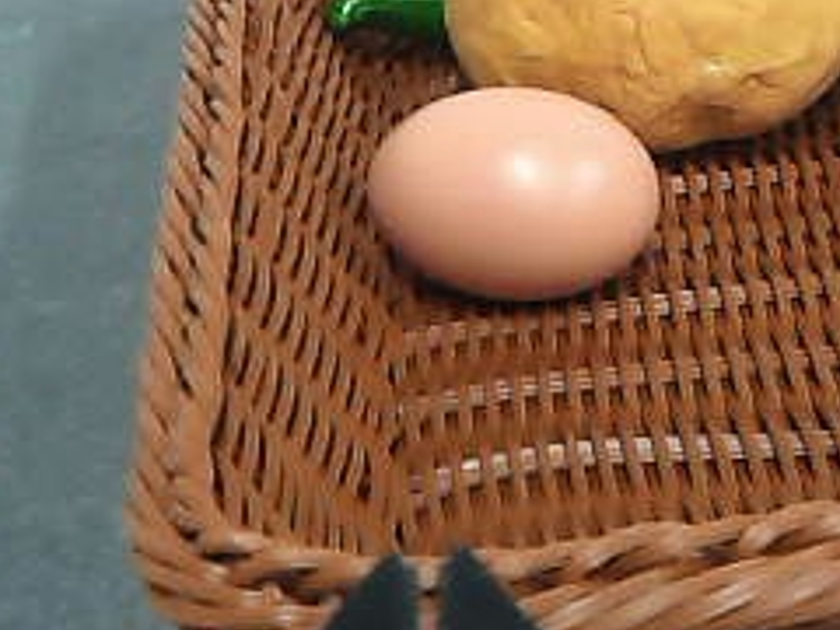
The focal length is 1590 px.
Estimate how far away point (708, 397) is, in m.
0.30
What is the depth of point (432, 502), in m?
0.28
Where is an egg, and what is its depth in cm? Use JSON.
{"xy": [509, 190], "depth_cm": 30.7}
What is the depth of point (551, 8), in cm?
34.1
